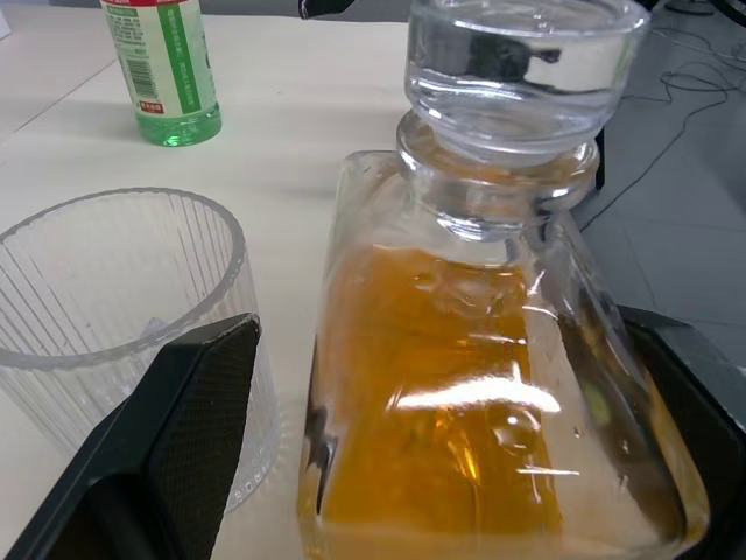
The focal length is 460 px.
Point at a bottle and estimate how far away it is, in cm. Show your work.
Location: (159, 34)
Edges: (125, 76), (207, 60)
Apparent span = √((207 − 125)² + (76 − 60)²) = 84 px
Real span ≈ 5.7 cm
Distance from the camera = focal length × real span ÷ apparent span = 460 × 5.7 ÷ 84 = 31.2 cm
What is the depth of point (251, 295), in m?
0.12
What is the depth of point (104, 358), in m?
0.09
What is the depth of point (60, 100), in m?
0.40
